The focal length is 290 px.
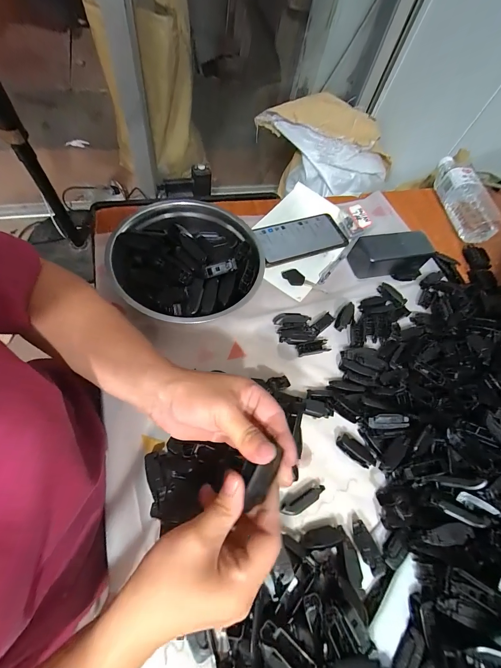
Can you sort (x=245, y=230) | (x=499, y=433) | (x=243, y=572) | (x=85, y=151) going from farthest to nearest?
1. (x=85, y=151)
2. (x=245, y=230)
3. (x=499, y=433)
4. (x=243, y=572)

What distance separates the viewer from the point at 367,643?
257mm

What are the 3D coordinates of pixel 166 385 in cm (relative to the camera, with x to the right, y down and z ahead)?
(-6.6, 4.1, 22.9)

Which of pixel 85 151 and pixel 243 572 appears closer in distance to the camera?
pixel 243 572

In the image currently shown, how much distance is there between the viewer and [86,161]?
4.265 ft

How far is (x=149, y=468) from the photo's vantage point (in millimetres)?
315

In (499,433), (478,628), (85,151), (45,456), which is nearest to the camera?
(45,456)

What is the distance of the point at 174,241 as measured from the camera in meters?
0.410

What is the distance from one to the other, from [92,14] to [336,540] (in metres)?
1.312

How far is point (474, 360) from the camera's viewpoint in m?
0.409

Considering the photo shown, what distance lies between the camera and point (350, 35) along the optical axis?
0.927 metres

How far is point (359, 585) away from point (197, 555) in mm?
208

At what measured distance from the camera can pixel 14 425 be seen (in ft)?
0.608

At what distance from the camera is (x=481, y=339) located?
0.423m

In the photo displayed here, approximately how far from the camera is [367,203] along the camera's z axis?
1.850ft

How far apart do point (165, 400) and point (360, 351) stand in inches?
11.49

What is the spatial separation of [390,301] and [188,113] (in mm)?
1025

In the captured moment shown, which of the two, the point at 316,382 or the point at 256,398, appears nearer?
the point at 256,398

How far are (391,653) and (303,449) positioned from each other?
186 millimetres

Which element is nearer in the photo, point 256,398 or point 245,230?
point 256,398

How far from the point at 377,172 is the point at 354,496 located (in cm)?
106.5

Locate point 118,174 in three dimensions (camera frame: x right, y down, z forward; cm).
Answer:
(-57.4, -69.3, 126.6)

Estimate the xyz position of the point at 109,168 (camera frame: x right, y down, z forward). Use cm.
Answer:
(-61.7, -72.3, 127.4)
